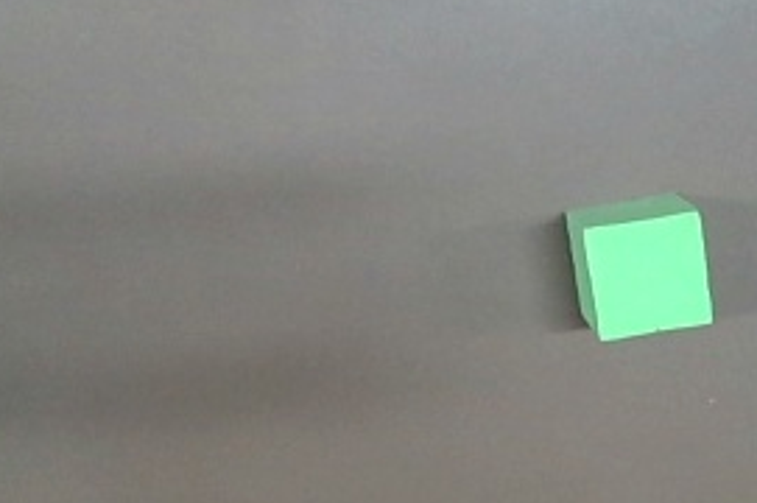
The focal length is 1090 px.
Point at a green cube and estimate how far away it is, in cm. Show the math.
Position in the image: (641, 250)
Opposite edges: (575, 277), (705, 257)
Apparent span = sqrt((705 - 575)^2 + (277 - 257)^2) = 132 px
Actual span ≈ 6.6 cm
Depth = focal length * actual span / apparent span = 1090 * 6.6 / 132 = 54.5 cm
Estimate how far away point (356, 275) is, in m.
0.601
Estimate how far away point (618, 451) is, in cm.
62.7
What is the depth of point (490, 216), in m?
0.593
